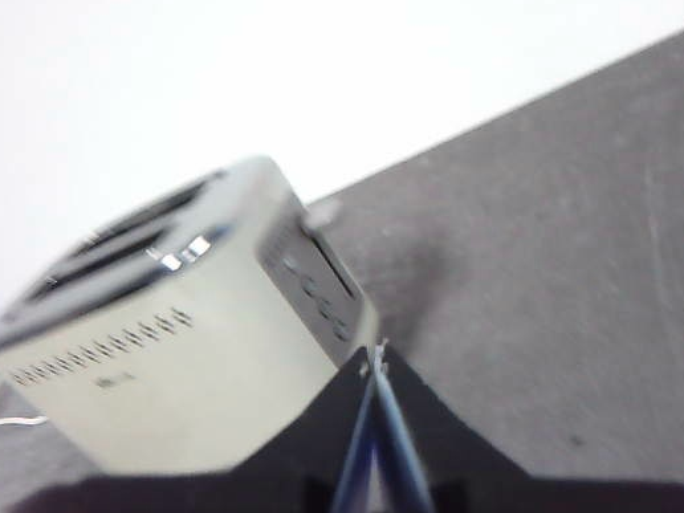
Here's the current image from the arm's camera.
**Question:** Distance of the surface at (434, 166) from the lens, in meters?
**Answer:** Its depth is about 0.745 meters.

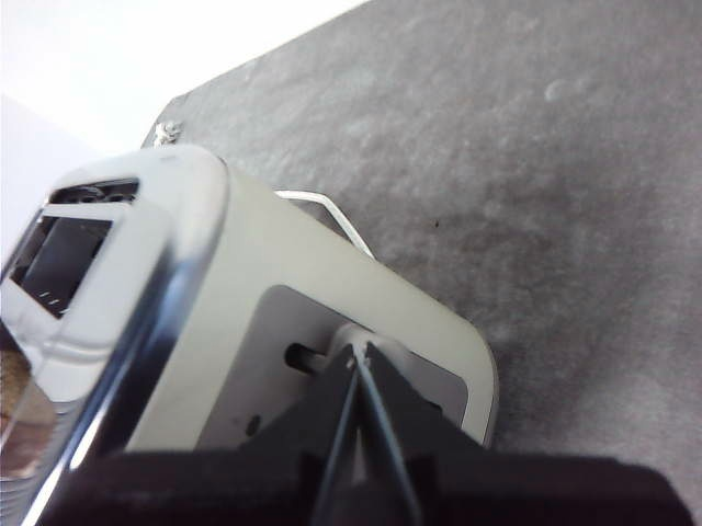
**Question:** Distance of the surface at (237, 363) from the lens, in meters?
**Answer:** Its depth is about 0.135 meters.

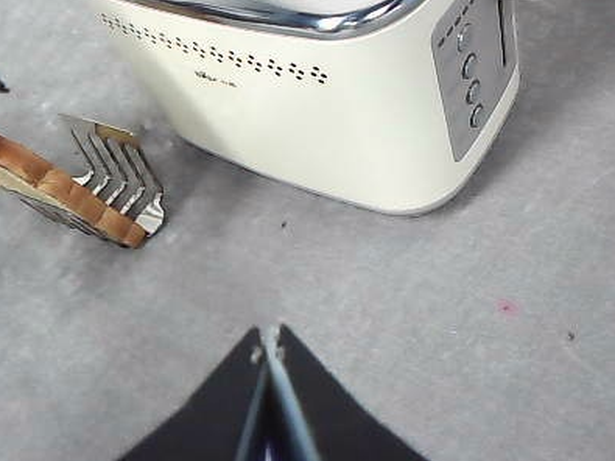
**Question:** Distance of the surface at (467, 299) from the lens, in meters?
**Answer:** Its depth is about 0.424 meters.

